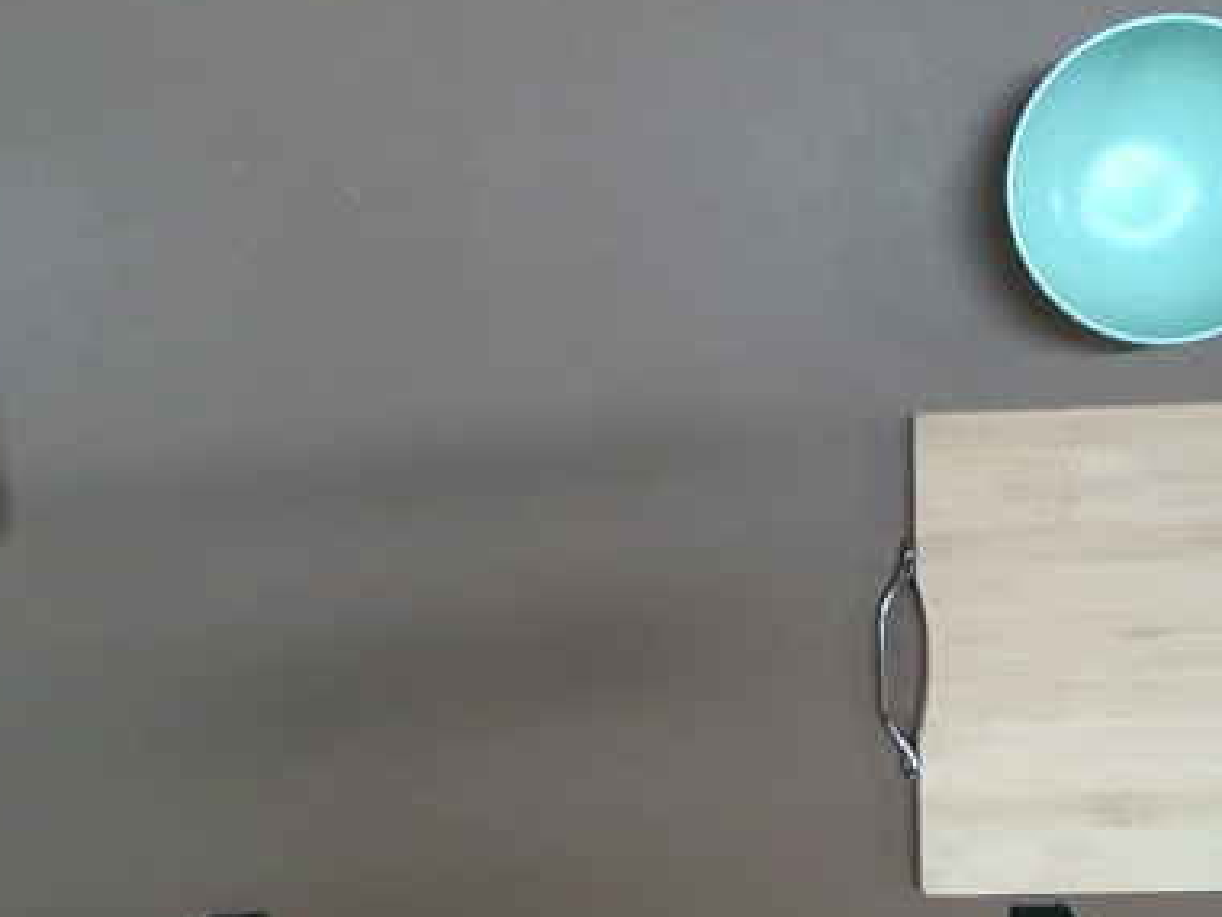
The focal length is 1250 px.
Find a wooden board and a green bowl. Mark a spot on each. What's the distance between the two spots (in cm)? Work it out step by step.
Wooden board: pixel (1181, 664), depth ≈ 58.4 cm
Green bowl: pixel (1175, 156), depth ≈ 54.6 cm
Difference in the image plane ≈ 23.0 cm
Depth difference = 58.4 - 54.6 = 3.8 cm
Distance = √(difference in the image plane² + depth difference²) = √(23.0² + 3.8²) = 23.3 cm
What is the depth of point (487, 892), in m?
0.62
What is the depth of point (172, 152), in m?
0.57
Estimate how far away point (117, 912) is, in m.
0.64
